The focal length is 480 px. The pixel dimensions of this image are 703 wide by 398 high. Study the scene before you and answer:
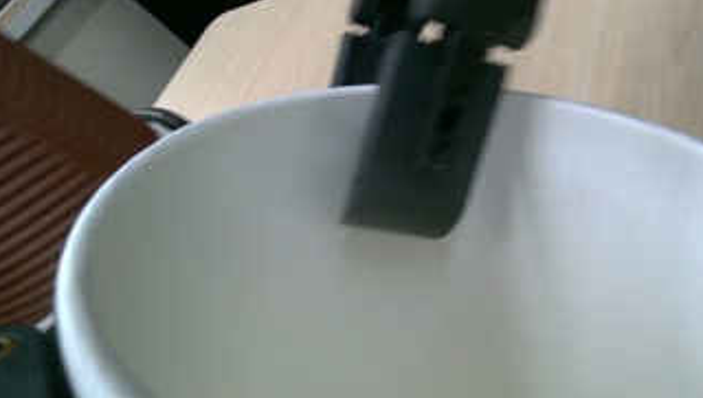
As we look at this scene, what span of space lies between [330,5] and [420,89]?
414 mm

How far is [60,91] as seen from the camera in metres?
0.143

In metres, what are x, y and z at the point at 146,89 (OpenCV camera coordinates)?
(-0.730, -0.392, 1.719)

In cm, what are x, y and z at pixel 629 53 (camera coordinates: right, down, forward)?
(14.8, -7.7, 24.5)

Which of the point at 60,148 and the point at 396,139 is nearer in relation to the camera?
the point at 396,139

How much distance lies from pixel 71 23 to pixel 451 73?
1.766m

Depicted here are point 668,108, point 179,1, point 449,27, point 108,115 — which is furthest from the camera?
point 179,1

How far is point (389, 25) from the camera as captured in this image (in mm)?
132

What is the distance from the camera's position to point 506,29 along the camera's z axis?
79mm

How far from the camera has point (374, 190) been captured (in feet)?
0.310

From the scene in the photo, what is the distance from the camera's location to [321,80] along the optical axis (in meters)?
0.396

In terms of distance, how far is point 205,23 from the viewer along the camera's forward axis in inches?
56.44

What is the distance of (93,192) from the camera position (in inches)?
5.53

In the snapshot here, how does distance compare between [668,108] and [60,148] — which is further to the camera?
[668,108]

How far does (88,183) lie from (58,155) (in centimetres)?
1.1

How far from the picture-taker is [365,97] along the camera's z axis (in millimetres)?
97

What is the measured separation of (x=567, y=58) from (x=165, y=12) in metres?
1.343
